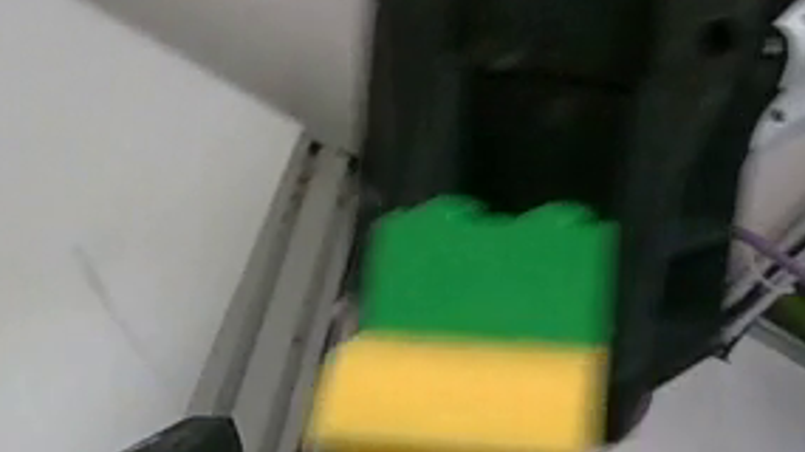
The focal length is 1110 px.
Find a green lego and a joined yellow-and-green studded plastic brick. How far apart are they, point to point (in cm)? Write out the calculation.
Green lego: at (453, 269), depth ≈ 15.4 cm
Joined yellow-and-green studded plastic brick: at (458, 416), depth ≈ 13.8 cm
Difference across the image ≈ 1.9 cm
Depth difference = 15.4 − 13.8 = 1.6 cm
Total distance = √(difference across the image² + depth difference²) = √(1.9² + 1.6²) = 2.5 cm
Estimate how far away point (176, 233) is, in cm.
63.3
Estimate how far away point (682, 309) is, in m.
0.231
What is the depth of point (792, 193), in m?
0.826
